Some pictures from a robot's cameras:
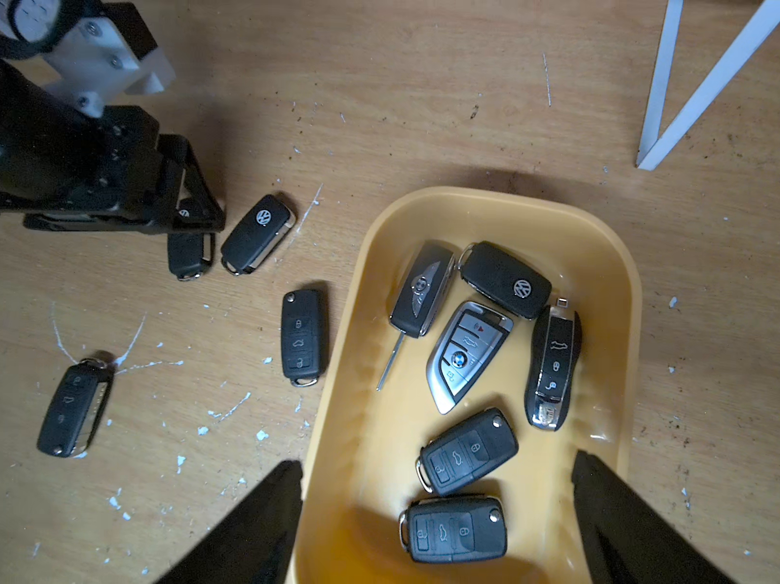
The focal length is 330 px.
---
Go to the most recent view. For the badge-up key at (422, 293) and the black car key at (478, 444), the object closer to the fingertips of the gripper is the black car key.
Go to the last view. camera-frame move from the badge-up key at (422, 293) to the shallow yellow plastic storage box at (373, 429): 1.4 inches left, 3.7 inches down and 0.1 inches forward
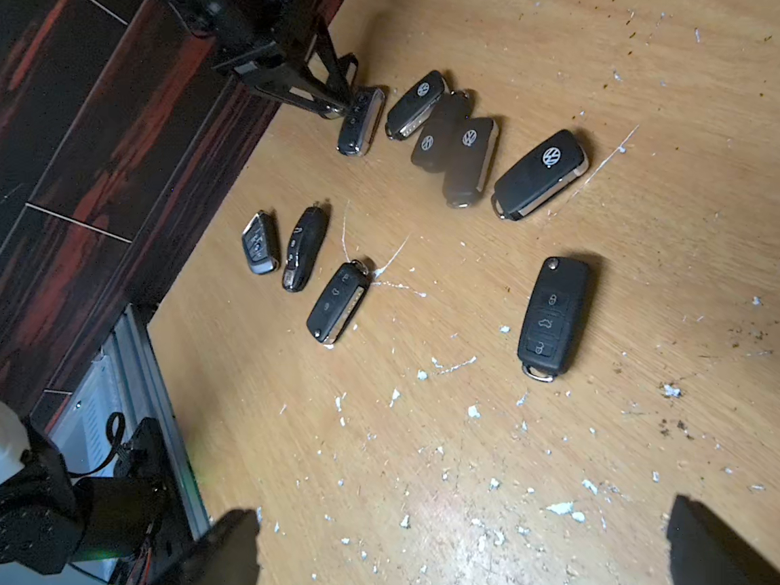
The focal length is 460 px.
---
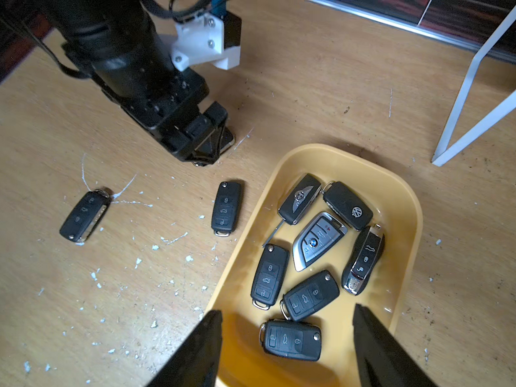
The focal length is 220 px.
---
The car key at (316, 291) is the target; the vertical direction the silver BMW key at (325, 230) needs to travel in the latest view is down.
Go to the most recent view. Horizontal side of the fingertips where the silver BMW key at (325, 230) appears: right
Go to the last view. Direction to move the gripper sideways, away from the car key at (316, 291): left.
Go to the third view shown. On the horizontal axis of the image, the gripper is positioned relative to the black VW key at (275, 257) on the right.
